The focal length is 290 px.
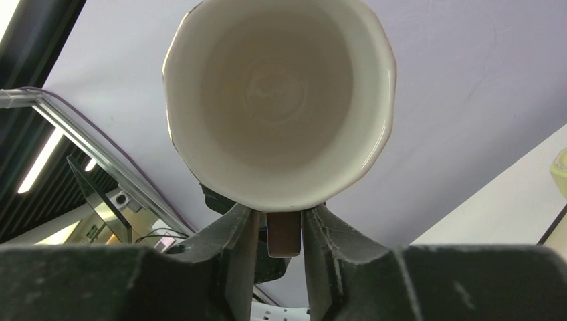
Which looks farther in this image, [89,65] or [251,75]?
[89,65]

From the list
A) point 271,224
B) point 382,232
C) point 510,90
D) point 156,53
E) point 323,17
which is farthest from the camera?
point 382,232

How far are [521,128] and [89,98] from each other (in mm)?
993

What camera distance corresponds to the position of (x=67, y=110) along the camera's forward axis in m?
0.741

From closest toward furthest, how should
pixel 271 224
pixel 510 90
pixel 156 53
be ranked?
1. pixel 271 224
2. pixel 510 90
3. pixel 156 53

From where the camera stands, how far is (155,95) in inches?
27.10

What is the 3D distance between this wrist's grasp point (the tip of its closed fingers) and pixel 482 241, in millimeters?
489

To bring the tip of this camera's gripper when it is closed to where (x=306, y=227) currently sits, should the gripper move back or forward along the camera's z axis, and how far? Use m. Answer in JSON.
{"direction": "back", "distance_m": 0.041}

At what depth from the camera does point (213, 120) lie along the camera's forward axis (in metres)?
0.116

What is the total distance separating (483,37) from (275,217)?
64.5cm

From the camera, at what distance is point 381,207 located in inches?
27.17

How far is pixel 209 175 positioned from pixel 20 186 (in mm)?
3125

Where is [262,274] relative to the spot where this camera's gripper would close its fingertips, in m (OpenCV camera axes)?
(-0.022, 0.118, 0.195)

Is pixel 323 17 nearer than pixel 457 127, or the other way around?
pixel 323 17

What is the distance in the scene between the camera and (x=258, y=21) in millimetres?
107

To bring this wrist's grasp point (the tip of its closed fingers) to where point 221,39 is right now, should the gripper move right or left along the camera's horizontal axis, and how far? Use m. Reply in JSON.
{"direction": "left", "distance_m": 0.021}

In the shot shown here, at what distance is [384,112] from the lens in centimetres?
9.9

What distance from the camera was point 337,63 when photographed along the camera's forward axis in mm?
115

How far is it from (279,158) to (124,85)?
71.1cm

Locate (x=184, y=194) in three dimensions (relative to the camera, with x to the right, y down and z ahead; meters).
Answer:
(-0.257, 0.086, 0.758)

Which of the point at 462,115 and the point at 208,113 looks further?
the point at 462,115

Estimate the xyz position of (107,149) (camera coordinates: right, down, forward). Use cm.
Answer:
(-45.9, -3.1, 75.3)

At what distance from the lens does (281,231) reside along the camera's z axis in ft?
0.409

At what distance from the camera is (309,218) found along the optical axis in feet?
0.346

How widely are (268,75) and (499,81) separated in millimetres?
642

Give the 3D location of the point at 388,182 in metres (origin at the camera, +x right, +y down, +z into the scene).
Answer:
(0.248, 0.048, 0.669)

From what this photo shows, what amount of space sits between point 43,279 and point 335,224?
0.077 m
